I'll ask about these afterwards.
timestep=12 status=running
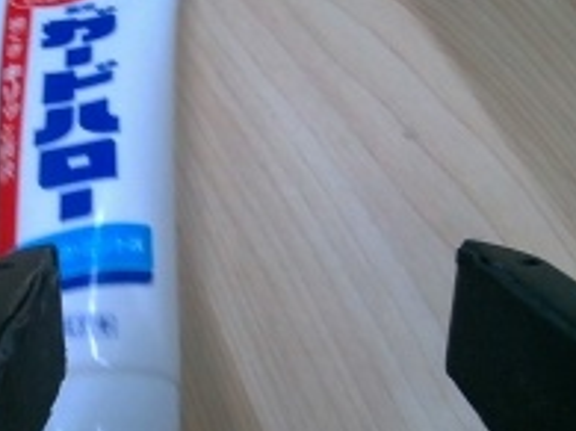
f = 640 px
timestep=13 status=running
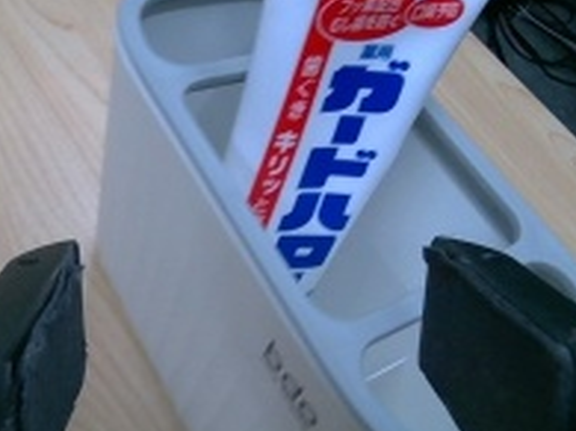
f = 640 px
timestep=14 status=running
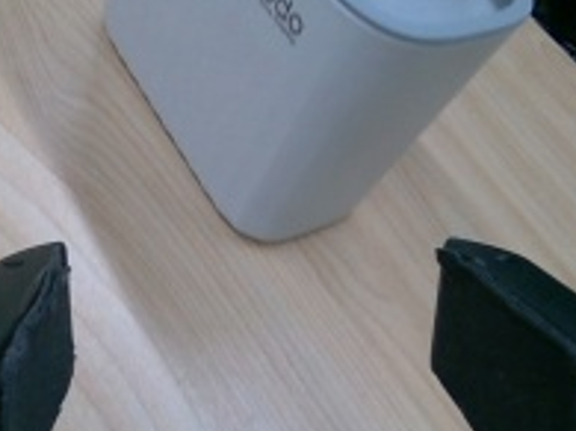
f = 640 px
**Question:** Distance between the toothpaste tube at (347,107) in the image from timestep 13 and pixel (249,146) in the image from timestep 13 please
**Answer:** 2.6 centimeters

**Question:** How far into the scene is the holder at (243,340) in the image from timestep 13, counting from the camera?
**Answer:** 15.7 centimeters

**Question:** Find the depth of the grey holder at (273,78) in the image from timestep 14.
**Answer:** 20.3 centimeters

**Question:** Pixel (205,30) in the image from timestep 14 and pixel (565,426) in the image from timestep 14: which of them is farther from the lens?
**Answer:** pixel (205,30) in the image from timestep 14

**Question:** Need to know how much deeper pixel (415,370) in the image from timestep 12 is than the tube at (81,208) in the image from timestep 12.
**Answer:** 2.4 centimeters

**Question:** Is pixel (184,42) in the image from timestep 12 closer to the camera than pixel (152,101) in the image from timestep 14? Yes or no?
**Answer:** yes

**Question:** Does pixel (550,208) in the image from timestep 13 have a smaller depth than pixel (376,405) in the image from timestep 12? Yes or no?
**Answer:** no

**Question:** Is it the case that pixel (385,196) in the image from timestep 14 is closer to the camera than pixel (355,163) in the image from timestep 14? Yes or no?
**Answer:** no

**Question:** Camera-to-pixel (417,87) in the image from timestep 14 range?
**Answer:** 19.6 centimeters

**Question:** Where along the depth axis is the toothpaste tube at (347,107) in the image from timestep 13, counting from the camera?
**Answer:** 16.1 centimeters

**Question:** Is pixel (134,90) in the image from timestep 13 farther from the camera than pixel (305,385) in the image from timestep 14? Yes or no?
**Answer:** no

